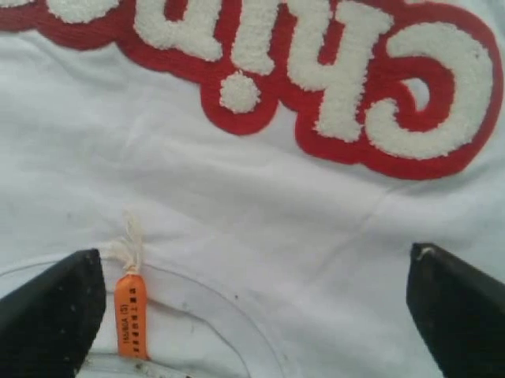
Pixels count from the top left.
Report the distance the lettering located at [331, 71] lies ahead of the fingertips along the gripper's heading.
3.7 inches

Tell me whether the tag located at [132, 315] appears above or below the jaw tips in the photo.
below

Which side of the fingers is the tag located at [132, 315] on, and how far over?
left: 2.3 inches

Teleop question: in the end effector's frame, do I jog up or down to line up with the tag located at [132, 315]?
down

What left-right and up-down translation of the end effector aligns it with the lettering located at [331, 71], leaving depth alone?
right: 1.5 inches, up: 2.0 inches

